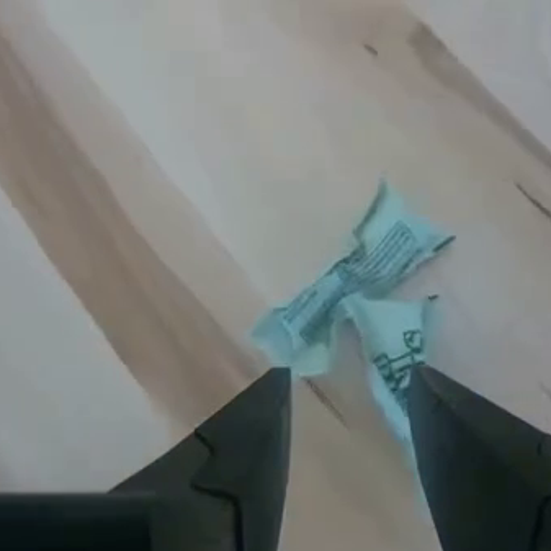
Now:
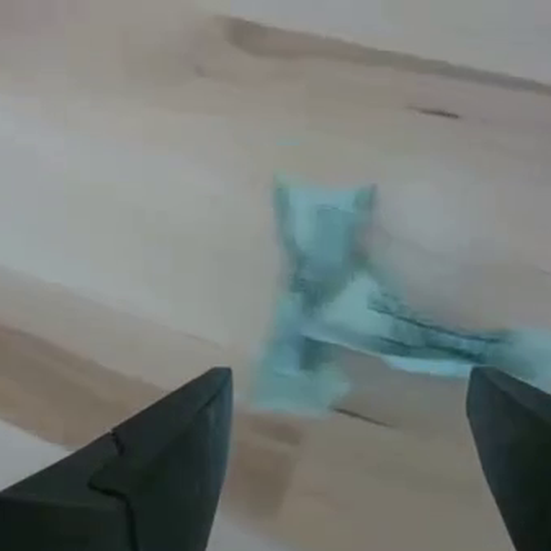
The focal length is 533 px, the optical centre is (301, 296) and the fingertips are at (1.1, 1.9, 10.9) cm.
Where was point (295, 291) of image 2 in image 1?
[336, 271]
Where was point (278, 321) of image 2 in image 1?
[311, 288]
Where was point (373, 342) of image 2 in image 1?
[376, 352]
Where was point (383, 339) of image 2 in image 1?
[385, 356]
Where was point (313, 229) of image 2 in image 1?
[382, 237]
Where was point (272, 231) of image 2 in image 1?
[355, 222]
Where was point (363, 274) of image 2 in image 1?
[414, 304]
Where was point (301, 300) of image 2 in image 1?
[339, 281]
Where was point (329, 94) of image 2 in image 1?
[462, 138]
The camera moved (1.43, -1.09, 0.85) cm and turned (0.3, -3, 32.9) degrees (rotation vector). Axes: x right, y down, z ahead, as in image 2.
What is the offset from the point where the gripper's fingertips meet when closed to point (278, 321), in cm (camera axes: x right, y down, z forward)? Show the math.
Match in image 1: (311, 288)
Lens distortion: small
Without the rotation = (311, 288) rotated by (-0.3, 3, -32.9) degrees = (332, 279)
Shift in x = 332 - 278 = 54 px
Pixels from centre = 332 - 301 = 31 px
Depth = (focal length · move right - pixels from centre · move ahead) / shift = (533 · 1.43 - 31 · 0.85) / 54 = (762.19 - 26.35) / 54 = 735.84 / 54 = 13.6 cm
Right of the camera = (x - centre x) · depth / focal length = (278 - 301) · 13.6 / 533 = -0.6 cm
Down from the camera = (y - centre y) · depth / focal length = (321 - 296) · 13.6 / 533 = 0.6 cm
Offset = (right, down, depth) - fingertips = (-0.6, 0.6, 13.6) - (1.1, 1.9, 10.9) = (-1.7, -1.3, 2.7) cm
Between the fingers? no
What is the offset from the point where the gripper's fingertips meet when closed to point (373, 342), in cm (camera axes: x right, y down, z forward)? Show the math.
Match in image 1: (376, 352)
Lens distortion: small
Without the rotation = (376, 352) rotated by (-0.3, 3, -32.9) degrees = (423, 297)
Shift in x = 423 - 373 = 50 px
Pixels from centre = 423 - 301 = 122 px
Depth = (focal length · move right - pixels from centre · move ahead) / shift = (533 · 1.43 - 122 · 0.85) / 50 = (762.19 - 103.7) / 50 = 658.49 / 50 = 13.2 cm
Right of the camera = (x - centre x) · depth / focal length = (373 - 301) · 13.2 / 533 = 1.8 cm
Down from the camera = (y - centre y) · depth / focal length = (342 - 296) · 13.2 / 533 = 1.1 cm
Offset = (right, down, depth) - fingertips = (1.8, 1.1, 13.2) - (1.1, 1.9, 10.9) = (0.7, -0.8, 2.3) cm
Between the fingers? no
